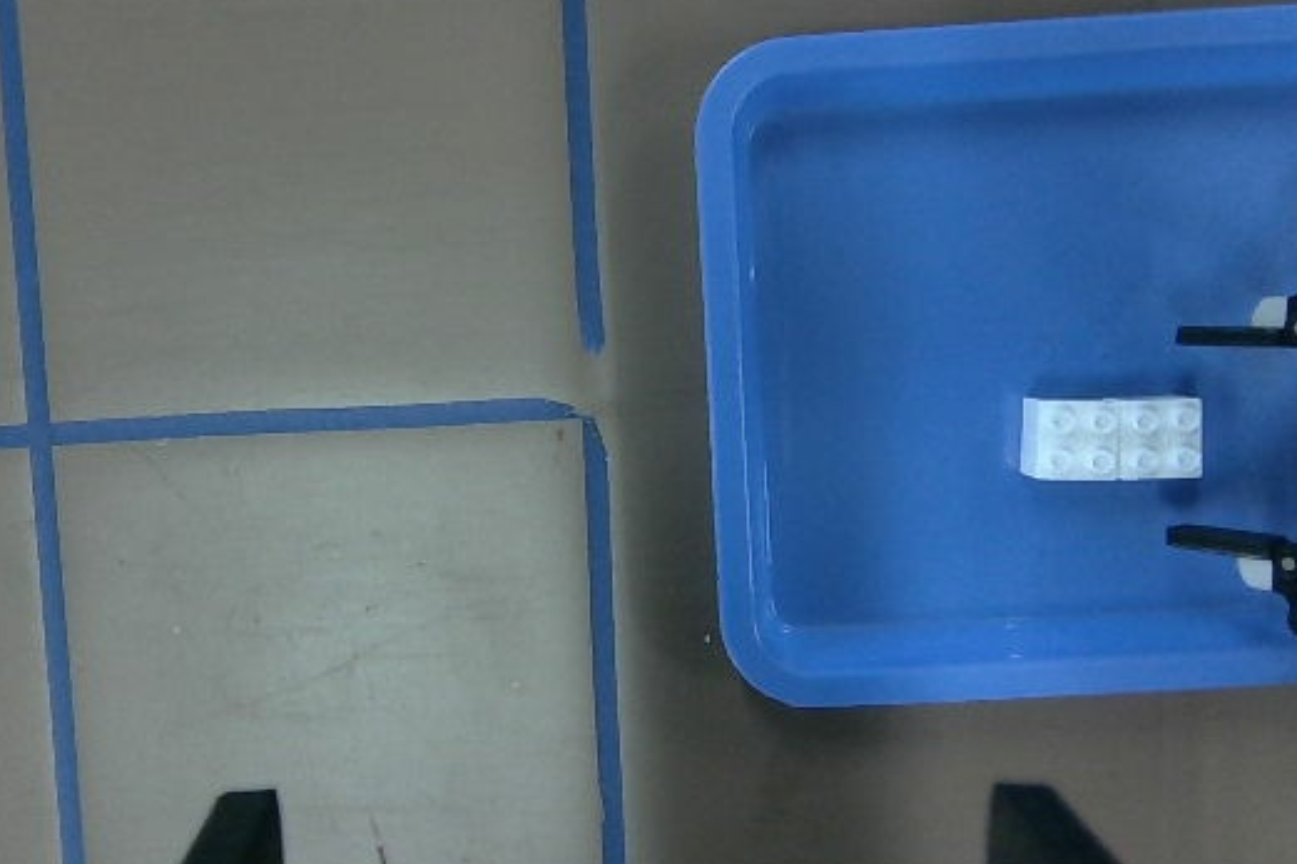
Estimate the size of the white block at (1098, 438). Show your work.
Real span ≈ 7.0 cm
Edges: (1021, 438), (1201, 438)
Apparent span = 1201 - 1021 = 180 px
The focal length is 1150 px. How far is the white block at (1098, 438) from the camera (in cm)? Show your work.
Depth = focal length * real span / apparent span = 1150 * 7.0 / 180 = 44.7 cm
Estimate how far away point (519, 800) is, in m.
0.51
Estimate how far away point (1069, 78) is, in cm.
46.4
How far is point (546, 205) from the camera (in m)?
0.49
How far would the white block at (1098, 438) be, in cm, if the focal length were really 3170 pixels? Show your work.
Depth = focal length * real span / apparent span = 3170 * 7.0 / 180 = 123.3 cm
